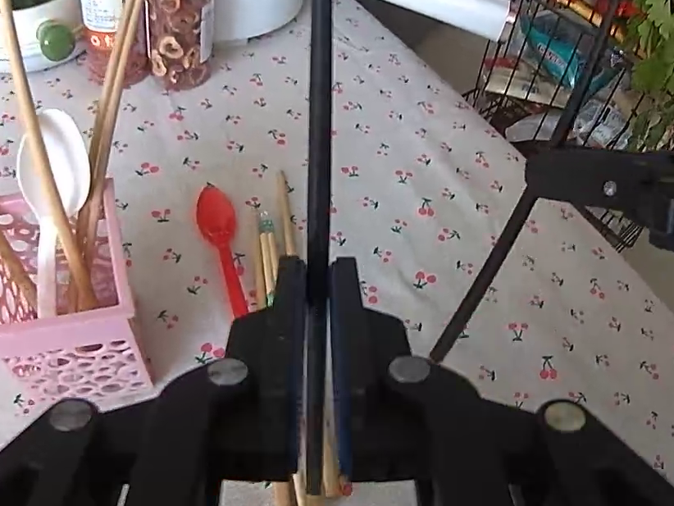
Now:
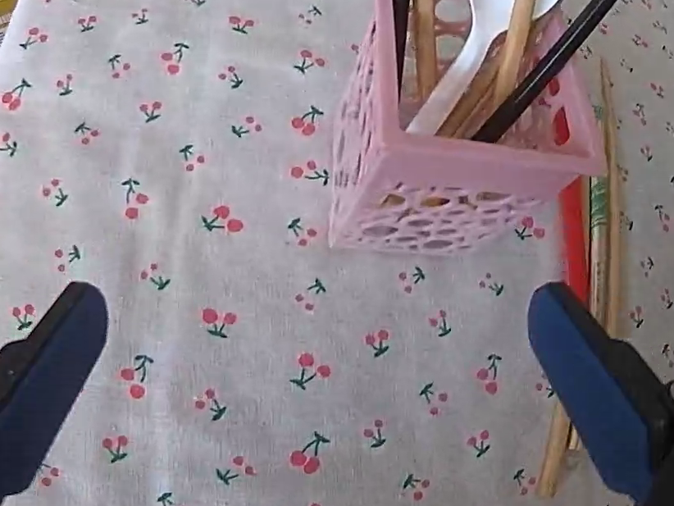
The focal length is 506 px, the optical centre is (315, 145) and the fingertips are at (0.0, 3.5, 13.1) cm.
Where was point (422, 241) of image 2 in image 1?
[97, 388]
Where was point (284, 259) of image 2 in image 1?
[17, 425]
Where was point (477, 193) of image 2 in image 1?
[75, 349]
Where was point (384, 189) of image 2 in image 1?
[12, 365]
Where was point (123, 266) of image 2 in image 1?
out of view
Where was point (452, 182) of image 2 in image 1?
[50, 347]
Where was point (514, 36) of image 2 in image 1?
[62, 231]
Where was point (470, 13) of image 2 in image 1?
[34, 218]
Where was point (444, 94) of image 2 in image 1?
[44, 283]
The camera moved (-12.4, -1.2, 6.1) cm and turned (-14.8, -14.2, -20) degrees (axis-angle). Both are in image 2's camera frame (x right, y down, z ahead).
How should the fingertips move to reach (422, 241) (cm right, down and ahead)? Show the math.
Match in image 1: (97, 388)
Lens distortion: too large to triangulate
Estimated depth ~ 20.7 cm
Right of the camera = (x - centre x) * depth / focal length = (422 - 315) * 20.7 / 506 = 4.4 cm
Down from the camera = (y - centre y) * depth / focal length = (241 - 145) * 20.7 / 506 = 3.9 cm
Offset = (right, down, depth) - fingertips = (4.4, 3.9, 20.7) - (0.0, 3.5, 13.1) = (4.4, 0.4, 7.6) cm
Between the fingers? no
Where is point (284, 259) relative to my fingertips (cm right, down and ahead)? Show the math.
Match in image 1: (17, 425)
Lens distortion: too large to triangulate
Estimated depth ~ 21.2 cm
Right of the camera = (x - centre x) * depth / focal length = (284 - 315) * 21.2 / 506 = -1.3 cm
Down from the camera = (y - centre y) * depth / focal length = (259 - 145) * 21.2 / 506 = 4.8 cm
Offset = (right, down, depth) - fingertips = (-1.3, 4.8, 21.2) - (0.0, 3.5, 13.1) = (-1.3, 1.3, 8.1) cm
Between the fingers? no
